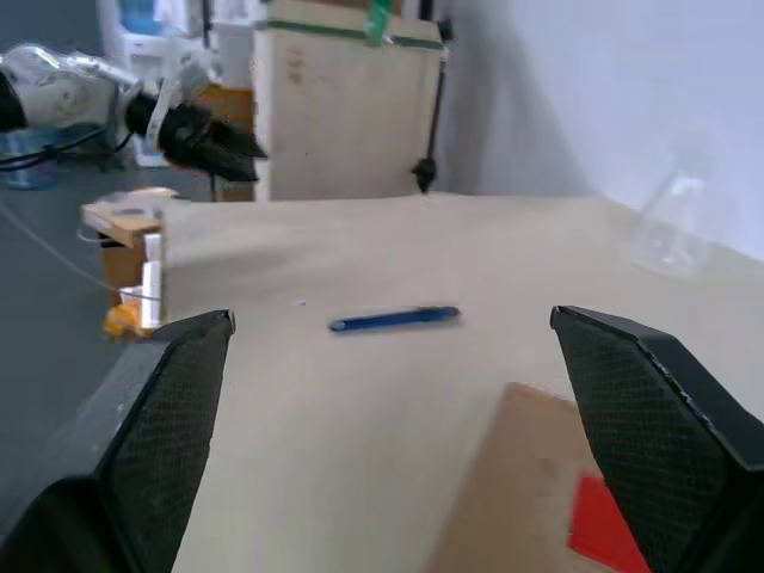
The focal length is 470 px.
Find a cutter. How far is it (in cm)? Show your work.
Location: (418, 315)
Endpoints: (328, 325), (459, 311)
Size in the image = √((459 − 328)² + (325 − 311)²) = 132 px
True size ≈ 12.2 cm
Depth = focal length × true size / size in the image = 470 × 12.2 / 132 = 43.4 cm
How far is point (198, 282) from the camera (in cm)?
44.0
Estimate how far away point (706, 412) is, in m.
0.061
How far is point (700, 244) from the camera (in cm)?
59.4
